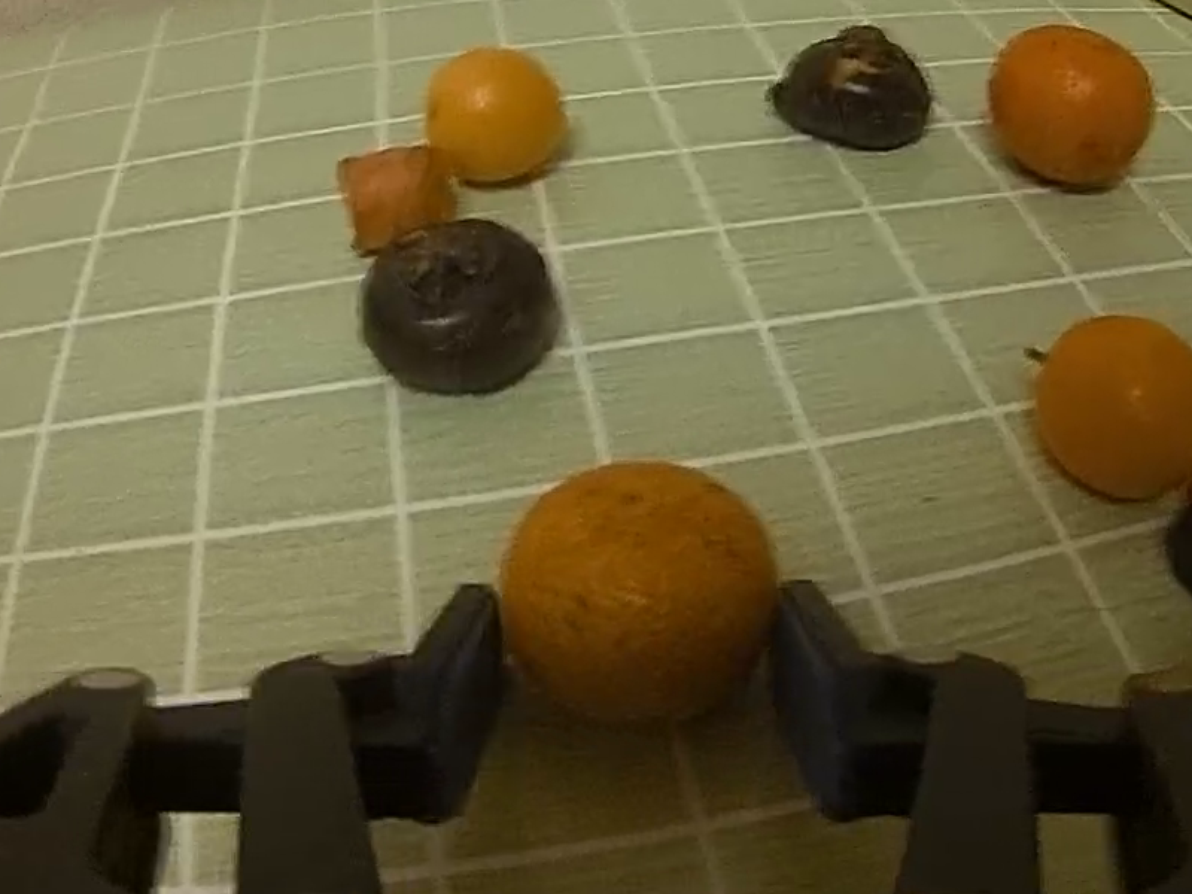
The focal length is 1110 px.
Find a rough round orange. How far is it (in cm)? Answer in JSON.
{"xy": [638, 583], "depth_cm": 13.6}
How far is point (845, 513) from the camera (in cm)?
19.1
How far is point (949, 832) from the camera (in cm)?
7.2
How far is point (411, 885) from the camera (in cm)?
14.0
